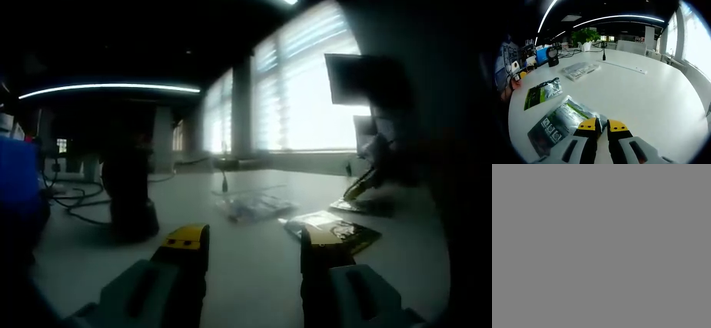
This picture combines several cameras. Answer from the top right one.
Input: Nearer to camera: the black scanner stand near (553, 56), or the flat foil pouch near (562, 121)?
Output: The flat foil pouch, by the look of it.
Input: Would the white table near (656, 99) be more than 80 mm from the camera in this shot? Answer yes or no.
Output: yes
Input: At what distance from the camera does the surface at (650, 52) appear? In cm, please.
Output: Close to 214.3 cm.
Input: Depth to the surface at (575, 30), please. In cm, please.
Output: Roughly 406.7 cm.
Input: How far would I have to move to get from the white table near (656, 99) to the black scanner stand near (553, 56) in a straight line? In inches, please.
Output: Approximately 22.0 in.
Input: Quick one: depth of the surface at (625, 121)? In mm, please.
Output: 122 mm.
